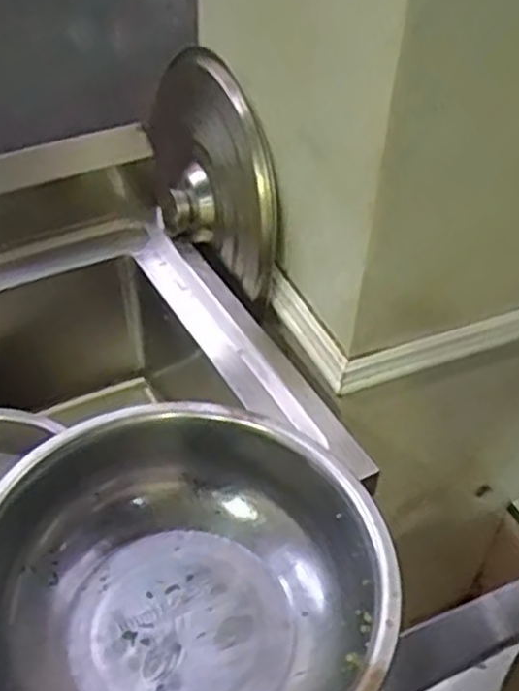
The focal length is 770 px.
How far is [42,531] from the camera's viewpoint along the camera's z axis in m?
0.684

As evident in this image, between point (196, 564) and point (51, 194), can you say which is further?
point (51, 194)

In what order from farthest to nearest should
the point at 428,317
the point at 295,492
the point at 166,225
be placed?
the point at 166,225, the point at 428,317, the point at 295,492

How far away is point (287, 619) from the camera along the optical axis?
66.2cm

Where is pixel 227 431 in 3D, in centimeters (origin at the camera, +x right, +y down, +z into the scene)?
(-2.9, 7.9, 69.9)

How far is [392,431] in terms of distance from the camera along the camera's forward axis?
1.022m

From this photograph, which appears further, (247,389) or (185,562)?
(247,389)

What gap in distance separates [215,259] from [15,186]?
29.3 centimetres

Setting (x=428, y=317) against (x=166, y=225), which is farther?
(x=166, y=225)

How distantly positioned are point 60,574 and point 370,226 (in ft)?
1.448

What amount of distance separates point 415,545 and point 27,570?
815 millimetres

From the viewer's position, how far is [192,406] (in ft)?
2.356

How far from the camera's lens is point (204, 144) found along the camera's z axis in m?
1.119

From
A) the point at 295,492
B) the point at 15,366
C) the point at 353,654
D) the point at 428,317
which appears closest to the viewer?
the point at 353,654

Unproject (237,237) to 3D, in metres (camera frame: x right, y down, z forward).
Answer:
(-0.029, -0.139, 0.998)

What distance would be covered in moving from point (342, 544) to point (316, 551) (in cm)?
3.1

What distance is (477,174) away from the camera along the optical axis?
0.829 m

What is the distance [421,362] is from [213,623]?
41.2cm

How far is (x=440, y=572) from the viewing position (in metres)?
1.358

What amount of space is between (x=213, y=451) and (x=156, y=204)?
1.874 feet

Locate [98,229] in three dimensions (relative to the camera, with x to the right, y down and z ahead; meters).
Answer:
(-0.240, -0.173, 1.155)

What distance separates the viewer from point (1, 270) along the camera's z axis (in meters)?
1.126

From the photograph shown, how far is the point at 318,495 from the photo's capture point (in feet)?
2.189
